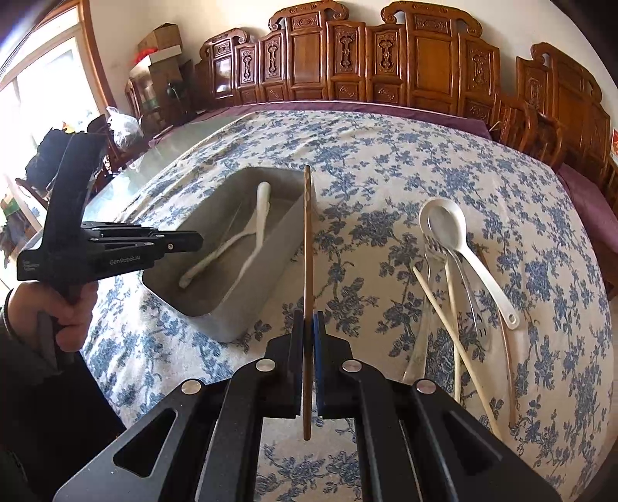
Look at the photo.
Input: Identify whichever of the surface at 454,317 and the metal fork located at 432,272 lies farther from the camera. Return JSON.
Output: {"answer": "metal fork located at 432,272"}
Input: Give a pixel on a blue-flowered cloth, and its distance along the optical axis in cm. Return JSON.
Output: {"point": [367, 162], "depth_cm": 37.7}
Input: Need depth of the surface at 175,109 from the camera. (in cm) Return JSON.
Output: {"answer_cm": 138.2}
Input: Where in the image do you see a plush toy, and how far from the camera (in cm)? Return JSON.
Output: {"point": null, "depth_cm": null}
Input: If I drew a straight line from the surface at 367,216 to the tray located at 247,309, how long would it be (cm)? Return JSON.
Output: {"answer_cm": 18.4}
